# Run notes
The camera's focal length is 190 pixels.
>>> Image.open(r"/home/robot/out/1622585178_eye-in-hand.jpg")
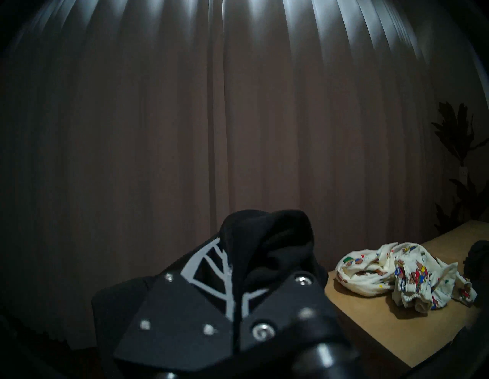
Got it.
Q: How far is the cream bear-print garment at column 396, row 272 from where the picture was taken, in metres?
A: Roughly 0.299 metres.
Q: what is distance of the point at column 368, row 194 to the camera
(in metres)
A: Roughly 1.082 metres.
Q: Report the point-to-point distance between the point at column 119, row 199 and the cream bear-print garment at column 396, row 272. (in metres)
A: Roughly 1.001 metres.
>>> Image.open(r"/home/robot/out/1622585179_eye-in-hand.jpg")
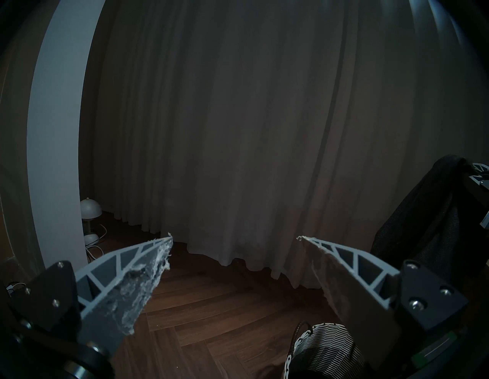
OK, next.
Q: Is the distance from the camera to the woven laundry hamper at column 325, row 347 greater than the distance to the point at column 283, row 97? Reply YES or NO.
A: NO.
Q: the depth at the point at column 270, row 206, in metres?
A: Roughly 1.134 metres.
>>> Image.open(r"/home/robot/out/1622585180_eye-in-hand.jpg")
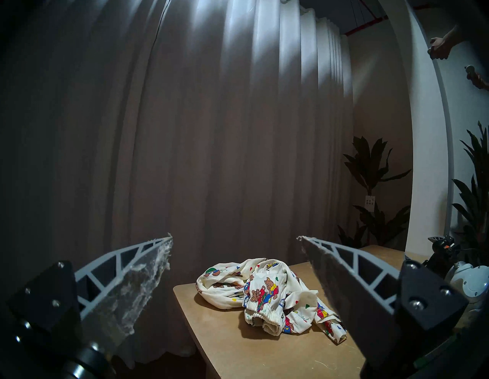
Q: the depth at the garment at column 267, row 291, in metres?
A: Roughly 0.326 metres.
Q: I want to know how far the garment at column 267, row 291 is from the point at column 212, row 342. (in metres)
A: Roughly 0.127 metres.
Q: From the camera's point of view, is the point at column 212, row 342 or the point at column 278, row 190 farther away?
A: The point at column 278, row 190.
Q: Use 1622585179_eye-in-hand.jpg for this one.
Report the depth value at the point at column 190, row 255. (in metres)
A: Roughly 1.262 metres.
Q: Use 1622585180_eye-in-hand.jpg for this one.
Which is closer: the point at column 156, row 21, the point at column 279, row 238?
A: The point at column 156, row 21.
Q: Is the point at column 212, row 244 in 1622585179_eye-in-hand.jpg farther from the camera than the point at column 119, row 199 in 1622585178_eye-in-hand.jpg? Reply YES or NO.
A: YES.
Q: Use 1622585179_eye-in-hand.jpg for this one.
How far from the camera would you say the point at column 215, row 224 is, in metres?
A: Roughly 1.247 metres.
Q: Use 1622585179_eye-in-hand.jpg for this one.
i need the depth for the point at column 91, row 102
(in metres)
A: Roughly 1.263 metres.
